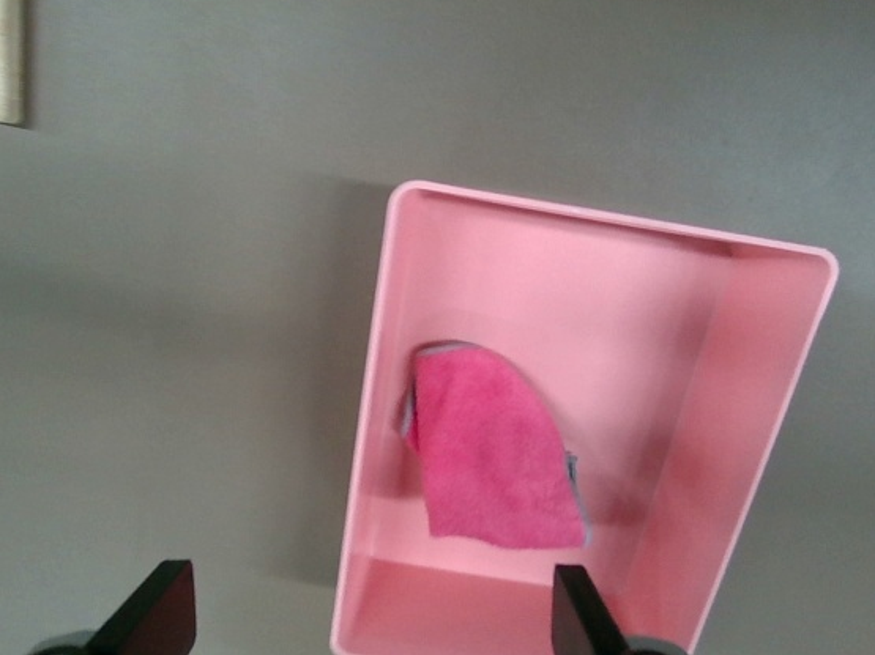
> Estimate the actual length of the crimson-pink cloth. A rough figure will do.
6 inches
> What width must the gripper clear to close on the crimson-pink cloth? A rough figure will do.
4 inches
> How much is the distance from the crimson-pink cloth seen at (x=481, y=429) to the salmon-pink bin seen at (x=659, y=334)? A rough figure will do.
6 inches
> From the camera, how far is the crimson-pink cloth? A rough figure will do.
17 inches
